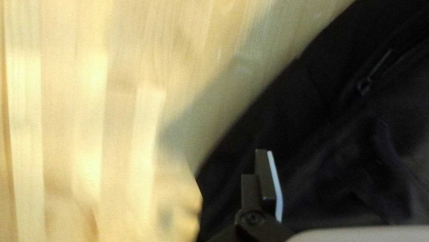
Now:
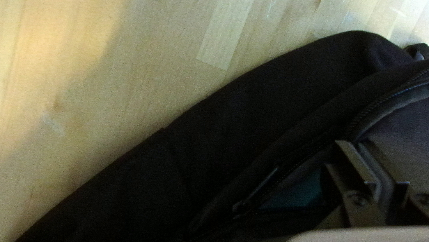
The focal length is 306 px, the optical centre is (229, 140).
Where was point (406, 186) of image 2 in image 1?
on the gripper
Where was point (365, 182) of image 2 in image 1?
on the gripper
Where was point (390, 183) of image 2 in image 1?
on the gripper
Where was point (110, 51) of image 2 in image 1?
out of view
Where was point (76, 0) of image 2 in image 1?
out of view
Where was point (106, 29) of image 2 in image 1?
out of view
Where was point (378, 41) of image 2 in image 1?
out of view
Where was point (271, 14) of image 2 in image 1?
out of view
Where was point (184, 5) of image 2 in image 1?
out of view
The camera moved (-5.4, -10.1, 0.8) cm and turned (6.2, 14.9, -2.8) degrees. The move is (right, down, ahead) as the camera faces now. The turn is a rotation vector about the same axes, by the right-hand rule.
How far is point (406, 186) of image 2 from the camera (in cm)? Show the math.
Same point in image 1: it moves with the camera, so can't triangulate
Depth by eye ≈ 11.9 cm
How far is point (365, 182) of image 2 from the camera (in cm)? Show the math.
Same point in image 1: it moves with the camera, so can't triangulate
Depth by eye ≈ 11.9 cm
